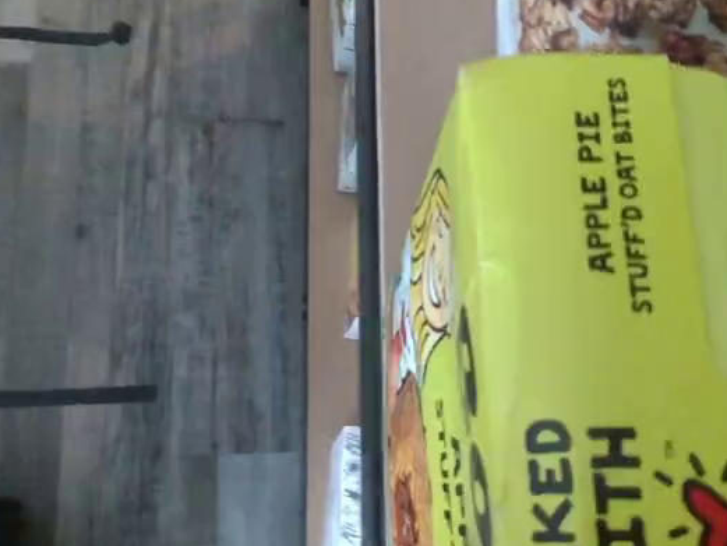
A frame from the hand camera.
### Work out which of the point at [448, 43] and the point at [96, 109] is closer to the camera.
1. the point at [96, 109]
2. the point at [448, 43]
2

### Work out how far the point at [21, 398] is from the point at [60, 425].
1. 10.2 cm
2. 5.5 cm
2

### From the camera, how far is the point at [60, 425]?
1. 96.5 cm
2. 48.3 cm
1

### How do the point at [230, 25] and the point at [515, 25] compare, which is closer to the camera?
1. the point at [515, 25]
2. the point at [230, 25]
1

### Is the separation between the point at [137, 218] and the camera under 40 cm?
1. No
2. Yes
1

### For this image, determine the depth of the point at [21, 398].
1. 205.1 cm
2. 45.9 cm
3. 97.0 cm
4. 433.5 cm
3

### Give an estimate of the distance between the point at [137, 218] and the point at [515, 25].
1. 82.2 cm
2. 147.6 cm
1

